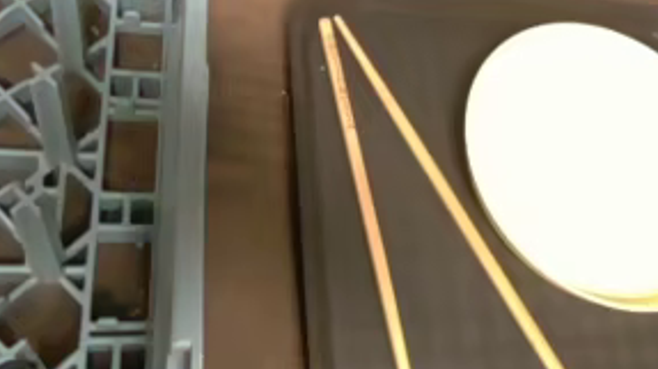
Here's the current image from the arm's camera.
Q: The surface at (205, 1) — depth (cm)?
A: ~31.6 centimeters
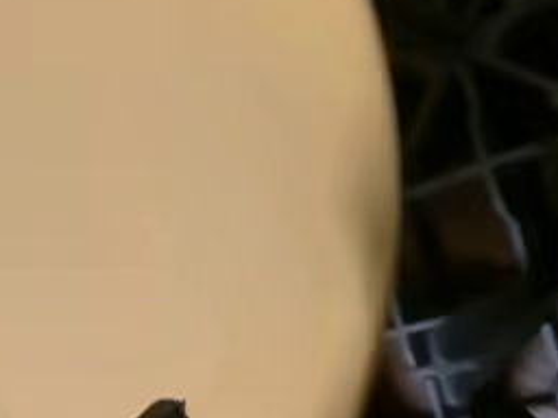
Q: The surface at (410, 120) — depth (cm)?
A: ~20.9 centimeters
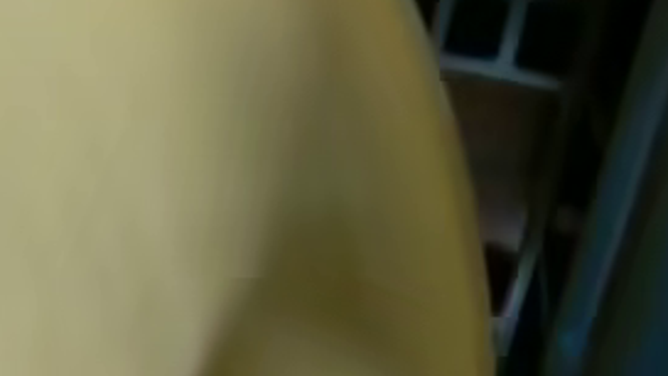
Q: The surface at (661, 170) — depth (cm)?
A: ~7.1 centimeters
